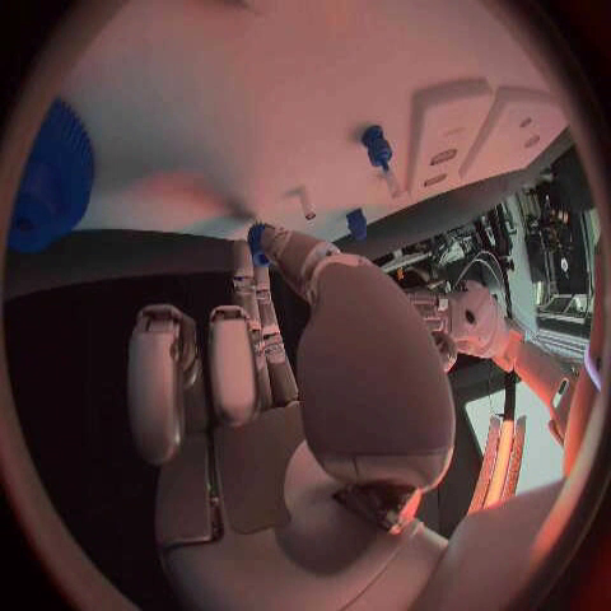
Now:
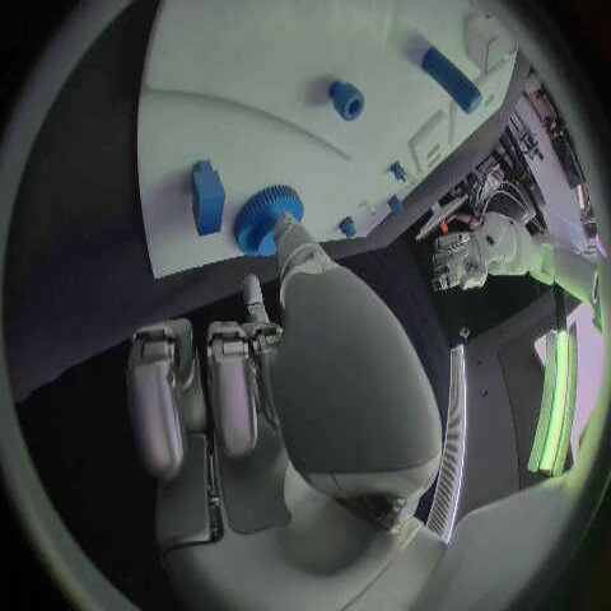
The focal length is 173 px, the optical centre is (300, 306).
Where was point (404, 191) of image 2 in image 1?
[375, 208]
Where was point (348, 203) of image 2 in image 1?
[256, 171]
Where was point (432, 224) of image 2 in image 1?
[390, 267]
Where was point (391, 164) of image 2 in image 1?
[367, 126]
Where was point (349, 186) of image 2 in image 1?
[250, 121]
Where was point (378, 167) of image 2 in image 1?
[336, 108]
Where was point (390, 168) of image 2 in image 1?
[363, 134]
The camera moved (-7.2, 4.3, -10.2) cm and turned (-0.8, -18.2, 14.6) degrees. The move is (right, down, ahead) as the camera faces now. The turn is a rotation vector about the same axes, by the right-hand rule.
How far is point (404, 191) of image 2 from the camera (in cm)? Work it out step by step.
Same point in image 1: (375, 208)
Lens distortion: too large to triangulate
Estimated depth ~ 25.2 cm
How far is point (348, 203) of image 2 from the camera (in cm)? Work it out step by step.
Same point in image 1: (256, 171)
Lens distortion: too large to triangulate
Estimated depth ~ 19.4 cm
